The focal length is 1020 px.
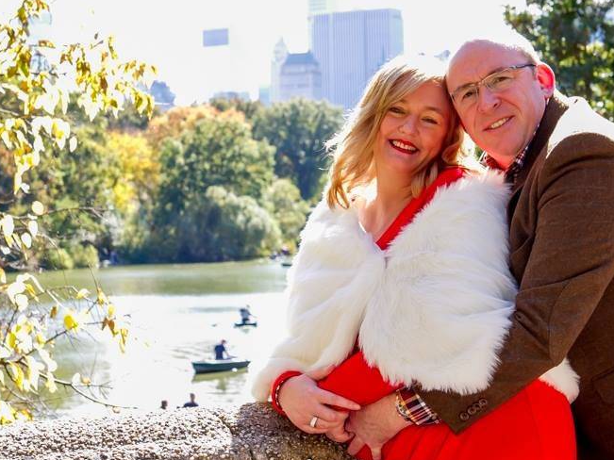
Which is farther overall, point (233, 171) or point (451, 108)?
point (233, 171)

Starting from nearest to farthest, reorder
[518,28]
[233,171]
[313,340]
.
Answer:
[313,340]
[518,28]
[233,171]

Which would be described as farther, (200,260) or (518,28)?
(200,260)

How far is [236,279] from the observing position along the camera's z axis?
4109 cm

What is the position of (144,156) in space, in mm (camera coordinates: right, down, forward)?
(-8541, -3853, 54026)

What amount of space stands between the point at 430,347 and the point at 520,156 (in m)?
0.49

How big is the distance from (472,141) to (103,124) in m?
25.7

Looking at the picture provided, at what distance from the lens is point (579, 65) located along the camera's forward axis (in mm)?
13825

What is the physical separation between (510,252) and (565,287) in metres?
0.22

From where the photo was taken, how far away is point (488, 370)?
1.92 m

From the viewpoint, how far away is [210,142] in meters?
57.8

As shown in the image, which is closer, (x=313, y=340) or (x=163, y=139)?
(x=313, y=340)

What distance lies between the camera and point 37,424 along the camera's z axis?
2088mm

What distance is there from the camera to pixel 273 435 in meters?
2.11

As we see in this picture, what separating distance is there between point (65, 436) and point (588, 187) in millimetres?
1115

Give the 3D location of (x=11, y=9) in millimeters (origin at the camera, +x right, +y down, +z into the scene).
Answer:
(-1100, -821, 3831)

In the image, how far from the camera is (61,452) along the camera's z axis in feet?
6.43

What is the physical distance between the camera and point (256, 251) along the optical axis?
50455 mm

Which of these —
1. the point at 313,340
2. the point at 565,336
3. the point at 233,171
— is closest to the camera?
the point at 565,336

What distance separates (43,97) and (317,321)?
6.01 ft

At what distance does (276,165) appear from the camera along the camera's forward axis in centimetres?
7374

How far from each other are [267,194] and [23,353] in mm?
53796

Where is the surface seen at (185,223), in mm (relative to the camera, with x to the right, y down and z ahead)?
(-5973, -303, 50358)
